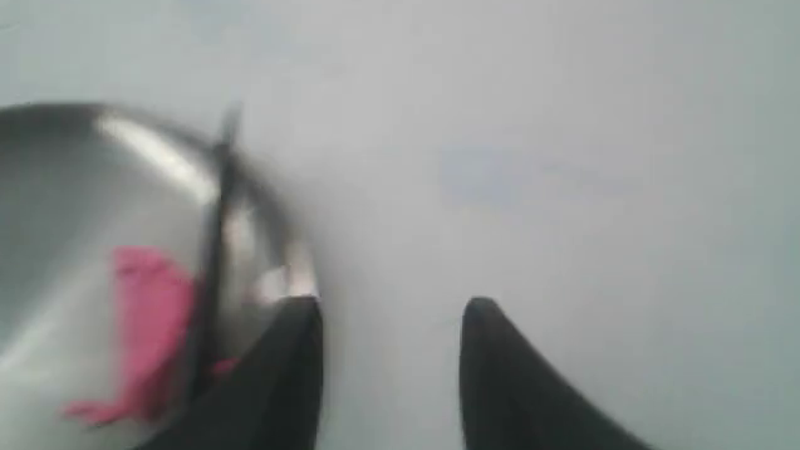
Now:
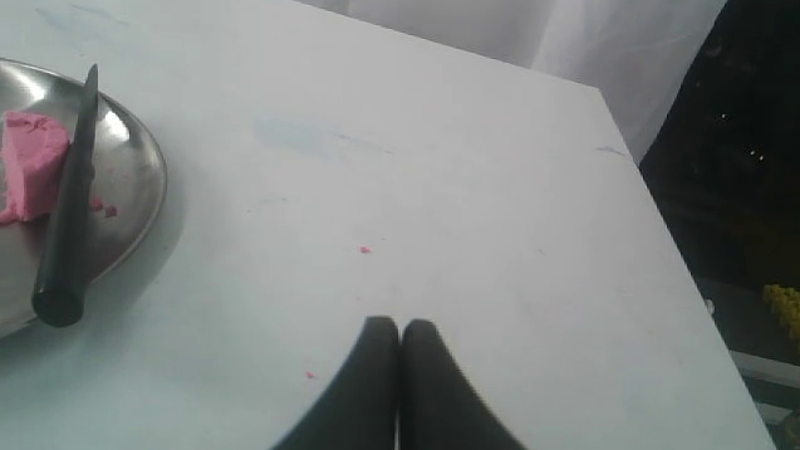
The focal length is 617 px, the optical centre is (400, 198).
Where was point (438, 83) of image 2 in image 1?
[690, 42]
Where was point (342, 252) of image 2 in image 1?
hidden
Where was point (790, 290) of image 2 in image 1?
out of view
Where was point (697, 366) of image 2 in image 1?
out of view
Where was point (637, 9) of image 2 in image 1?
out of view
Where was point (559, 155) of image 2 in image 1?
out of view
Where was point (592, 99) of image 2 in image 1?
out of view
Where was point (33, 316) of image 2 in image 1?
out of view
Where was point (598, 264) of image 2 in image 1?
out of view
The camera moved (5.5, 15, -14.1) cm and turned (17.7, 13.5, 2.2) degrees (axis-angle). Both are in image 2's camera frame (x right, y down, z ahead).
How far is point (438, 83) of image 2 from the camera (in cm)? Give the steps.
In image 1: (690, 42)
Lens distortion: small
Corrected for the turn = (690, 42) rotated by (-17.7, -13.5, -2.2) degrees = (519, 234)
Parallax in y = 234 - 83 = 151 px
Pixels from centre = 234 - 198 = 36 px
Depth = (focal length · move down - pixels from centre · move ahead) / parallax = (617 · 15 - 36 · (-14.1)) / 151 = (9255 - (-507.6)) / 151 = 9762.6 / 151 = 64.7 cm
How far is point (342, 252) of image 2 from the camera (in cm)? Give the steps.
In image 1: hidden, so can't triangulate
Depth by eye ≈ 40.0 cm
